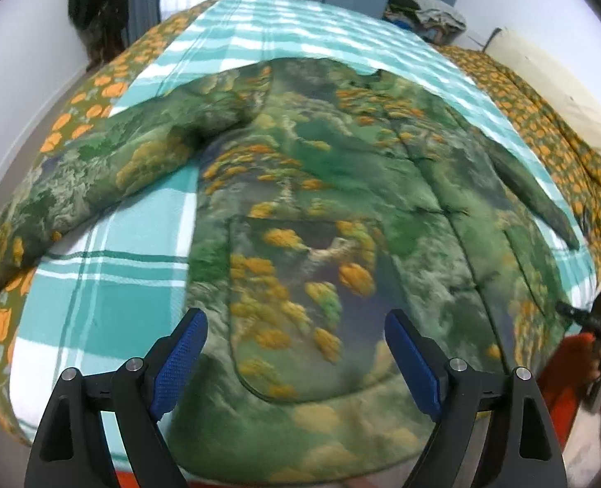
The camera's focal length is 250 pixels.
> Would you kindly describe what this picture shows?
A camouflage-like garment with long sleeves is spread out on a bed with patterned covers, with two black gripper fingers with blue pads in the foreground.
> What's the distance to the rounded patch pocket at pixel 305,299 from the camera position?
177 mm
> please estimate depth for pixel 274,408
129 mm
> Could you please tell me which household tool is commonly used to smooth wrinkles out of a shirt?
A clothes iron.
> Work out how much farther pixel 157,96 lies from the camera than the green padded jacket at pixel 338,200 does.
38 mm
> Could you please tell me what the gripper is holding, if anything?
Nothing, as far as can be seen.
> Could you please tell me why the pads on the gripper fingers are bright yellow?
The pads on the gripper fingers are actually blue, not yellow.
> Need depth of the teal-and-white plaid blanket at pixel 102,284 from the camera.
171 mm
